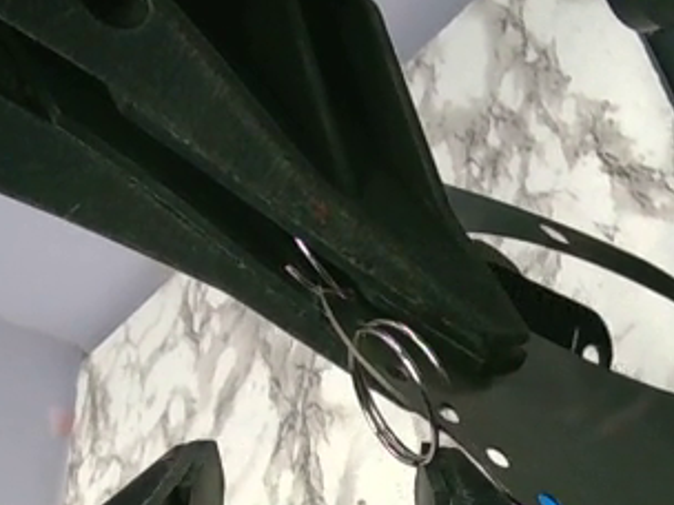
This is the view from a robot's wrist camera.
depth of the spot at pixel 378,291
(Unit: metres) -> ~0.139 metres
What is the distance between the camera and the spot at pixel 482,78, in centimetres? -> ~66.2 centimetres
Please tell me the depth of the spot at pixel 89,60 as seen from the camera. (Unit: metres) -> ~0.128 metres
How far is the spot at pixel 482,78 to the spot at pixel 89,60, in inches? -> ~22.1 inches
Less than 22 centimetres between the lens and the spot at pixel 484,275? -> yes
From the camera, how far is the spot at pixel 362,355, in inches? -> ~5.4 inches
